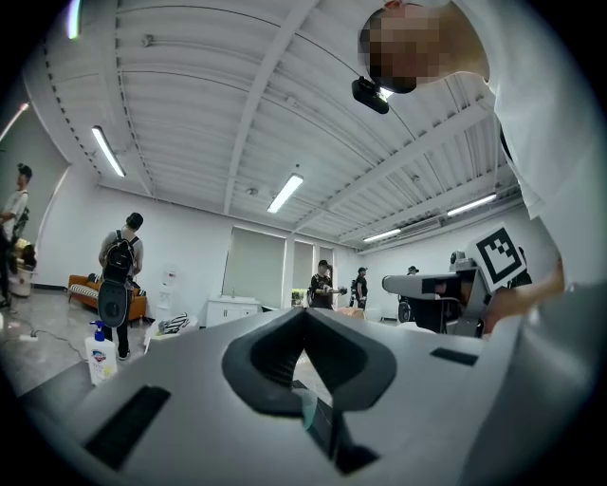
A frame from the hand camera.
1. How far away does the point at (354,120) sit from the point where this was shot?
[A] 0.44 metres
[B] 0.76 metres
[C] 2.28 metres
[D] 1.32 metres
[D]
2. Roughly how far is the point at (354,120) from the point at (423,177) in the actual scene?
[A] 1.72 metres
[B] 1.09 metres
[A]
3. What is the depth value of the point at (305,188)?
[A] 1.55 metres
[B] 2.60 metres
[B]
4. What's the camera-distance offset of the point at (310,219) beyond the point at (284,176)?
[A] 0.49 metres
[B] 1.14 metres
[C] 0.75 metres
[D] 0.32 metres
[B]
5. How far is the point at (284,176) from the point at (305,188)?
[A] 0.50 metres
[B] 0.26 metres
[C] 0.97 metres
[A]
